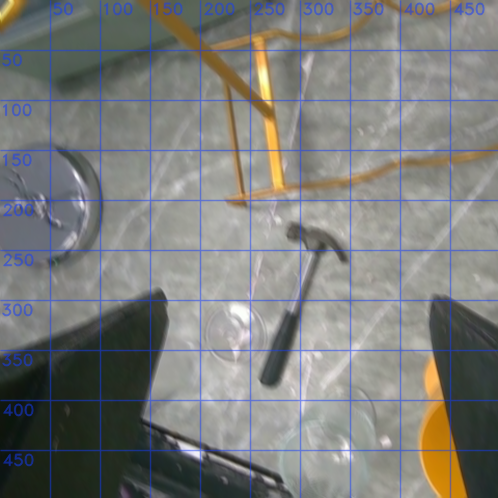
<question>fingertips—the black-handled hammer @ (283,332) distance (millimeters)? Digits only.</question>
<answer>312</answer>
